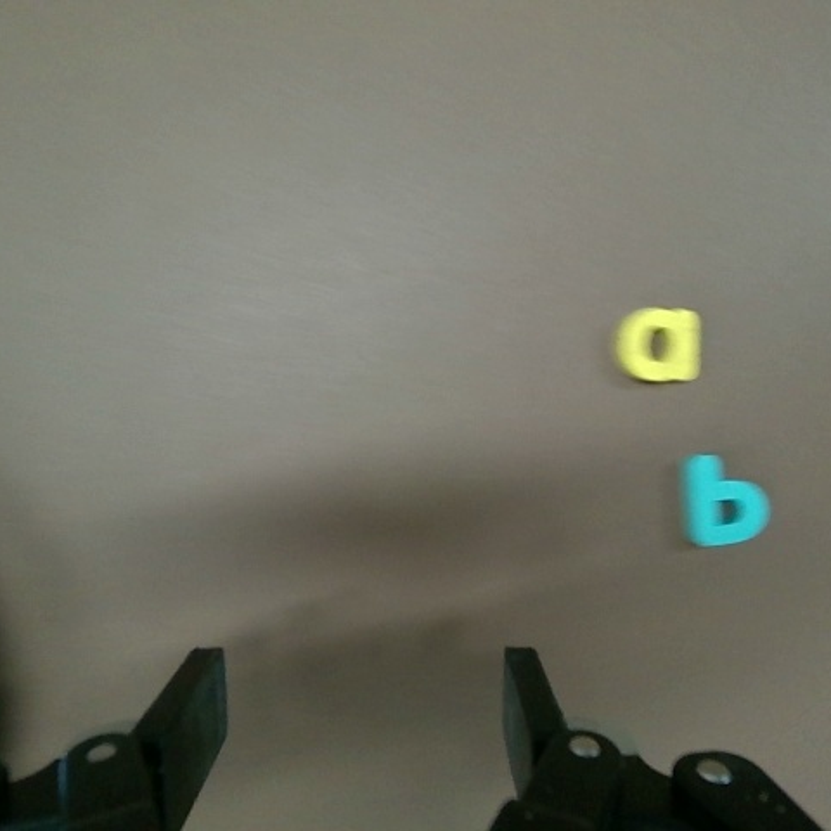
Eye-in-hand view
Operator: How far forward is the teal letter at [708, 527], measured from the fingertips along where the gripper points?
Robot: Approx. 0.068 metres.
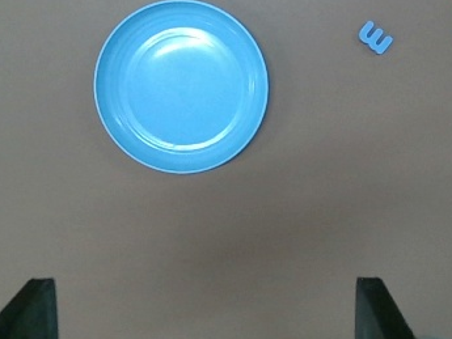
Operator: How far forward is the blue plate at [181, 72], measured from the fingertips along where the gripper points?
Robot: Approx. 0.432 metres.
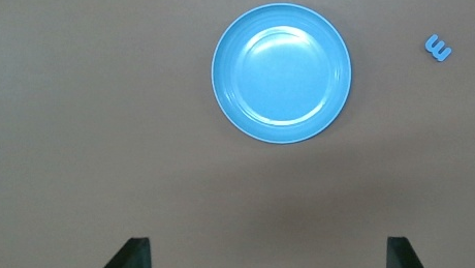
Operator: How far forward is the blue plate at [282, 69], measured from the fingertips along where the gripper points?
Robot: Approx. 0.426 metres.
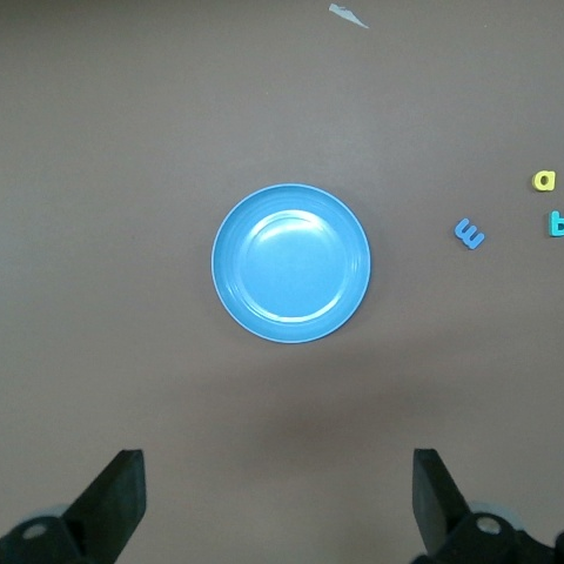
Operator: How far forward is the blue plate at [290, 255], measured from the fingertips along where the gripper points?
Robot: Approx. 0.425 metres.
